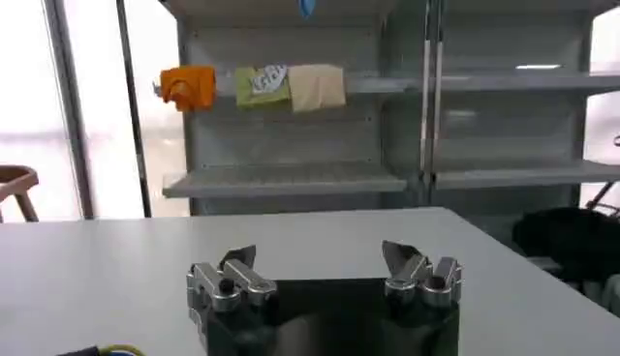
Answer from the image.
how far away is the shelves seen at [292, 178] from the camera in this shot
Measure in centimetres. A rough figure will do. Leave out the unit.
127

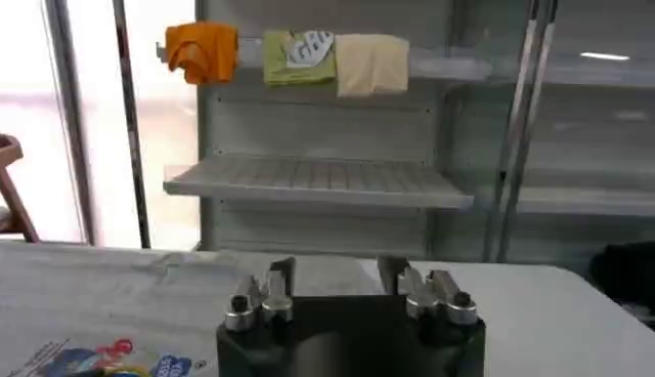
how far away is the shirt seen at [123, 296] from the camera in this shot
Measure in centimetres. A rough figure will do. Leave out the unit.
36

